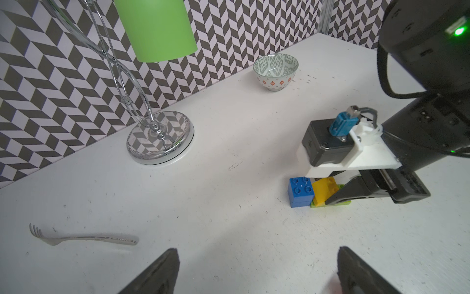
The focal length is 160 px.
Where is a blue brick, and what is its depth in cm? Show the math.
Pixel: (301, 190)
Opposite edges: (288, 193), (313, 190)
Span in the image = √((313 − 288)² + (193 − 190)²) = 25 px
True span ≈ 3.6 cm
Distance = focal length × true span ÷ span in the image = 160 × 3.6 ÷ 25 = 23.0 cm
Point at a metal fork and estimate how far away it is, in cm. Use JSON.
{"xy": [52, 241], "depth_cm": 26.3}
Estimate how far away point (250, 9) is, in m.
0.46
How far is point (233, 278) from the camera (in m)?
0.22
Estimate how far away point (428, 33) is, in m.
0.11
